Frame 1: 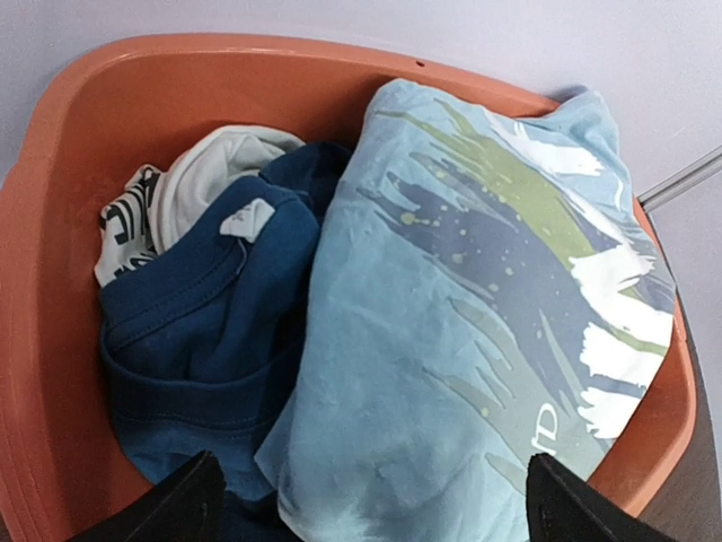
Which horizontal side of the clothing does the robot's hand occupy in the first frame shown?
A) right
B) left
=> B) left
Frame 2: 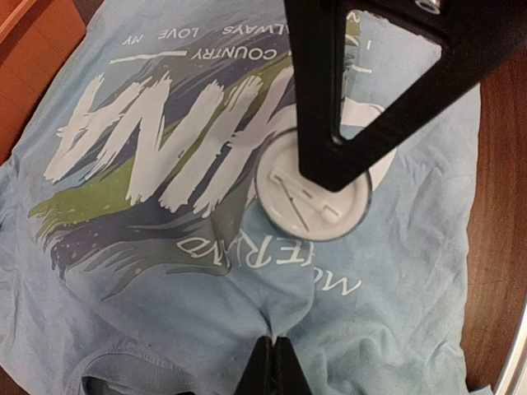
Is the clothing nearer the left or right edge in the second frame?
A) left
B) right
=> A) left
